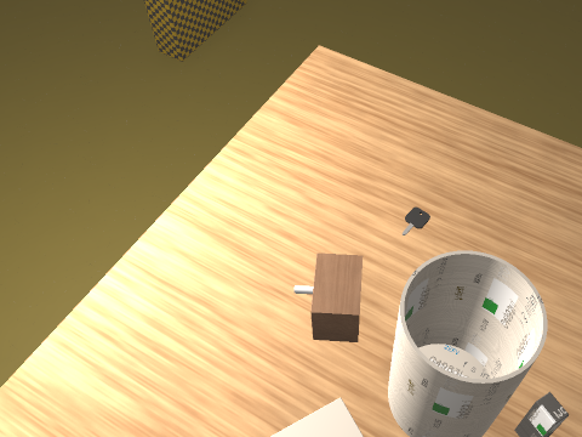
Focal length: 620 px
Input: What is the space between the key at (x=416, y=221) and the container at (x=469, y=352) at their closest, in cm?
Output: About 14.3 cm
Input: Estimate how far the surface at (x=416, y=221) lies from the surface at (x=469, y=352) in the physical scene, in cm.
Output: About 17.9 cm
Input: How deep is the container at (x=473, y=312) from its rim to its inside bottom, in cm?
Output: About 17.6 cm
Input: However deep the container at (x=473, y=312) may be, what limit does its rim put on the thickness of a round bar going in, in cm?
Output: About 10.9 cm
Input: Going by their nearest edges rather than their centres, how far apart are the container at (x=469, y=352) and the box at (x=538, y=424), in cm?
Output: About 2.1 cm
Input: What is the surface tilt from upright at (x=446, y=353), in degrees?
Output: About 90 degrees
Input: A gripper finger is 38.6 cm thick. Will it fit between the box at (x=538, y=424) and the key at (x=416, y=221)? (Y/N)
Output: N
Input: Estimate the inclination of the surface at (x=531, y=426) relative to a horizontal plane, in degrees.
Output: About 90 degrees
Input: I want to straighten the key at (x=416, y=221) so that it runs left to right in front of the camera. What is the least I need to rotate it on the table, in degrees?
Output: About 49 degrees
